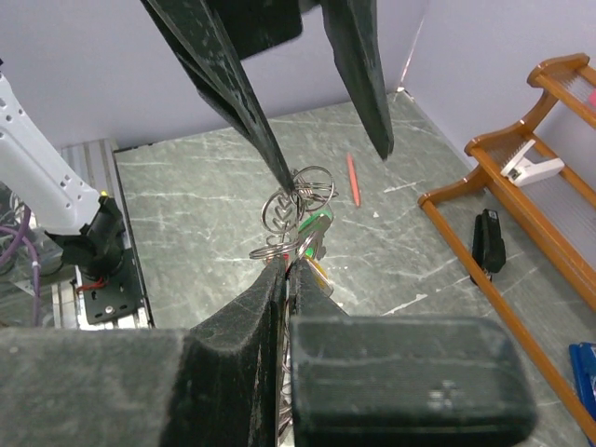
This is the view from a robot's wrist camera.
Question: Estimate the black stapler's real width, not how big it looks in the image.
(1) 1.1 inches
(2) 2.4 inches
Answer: (2)

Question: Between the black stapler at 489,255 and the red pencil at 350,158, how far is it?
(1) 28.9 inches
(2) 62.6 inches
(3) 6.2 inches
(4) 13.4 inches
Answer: (4)

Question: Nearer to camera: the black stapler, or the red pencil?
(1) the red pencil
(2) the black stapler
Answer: (2)

